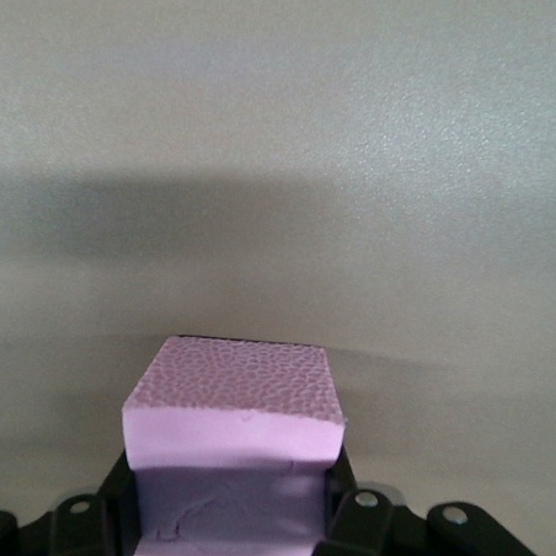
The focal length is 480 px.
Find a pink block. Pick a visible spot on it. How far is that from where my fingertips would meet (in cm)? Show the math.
Where the fingertips would meet: pixel (236, 454), depth: about 16.4 cm
Pink block: pixel (233, 423), depth: about 12.4 cm
Ahead = object depth - fingertip depth = 12.4 - 16.4 = -4.0 cm
Right of the fingertips: about 0.2 cm
Down from the fingertips: about -2.3 cm
Distance = sqrt(ahead^2 + right^2 + down^2) = sqrt((-4.0)^2 + 0.2^2 + (-2.3)^2) = 4.6 cm
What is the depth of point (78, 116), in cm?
17.0
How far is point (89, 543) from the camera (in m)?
0.095
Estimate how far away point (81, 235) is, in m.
0.179
